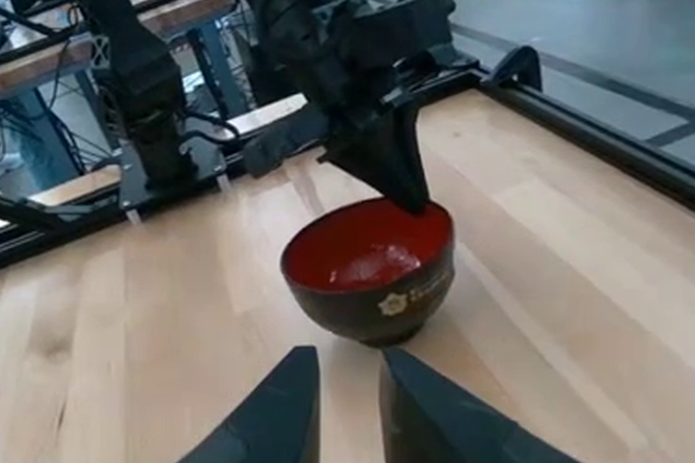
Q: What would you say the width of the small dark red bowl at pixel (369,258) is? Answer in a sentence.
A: A grasp on the small dark red bowl at pixel (369,258) requires a jaw opening of about 10.8 centimeters.
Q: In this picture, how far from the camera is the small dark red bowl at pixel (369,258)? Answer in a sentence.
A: The small dark red bowl at pixel (369,258) is at a depth of 43.4 centimeters.
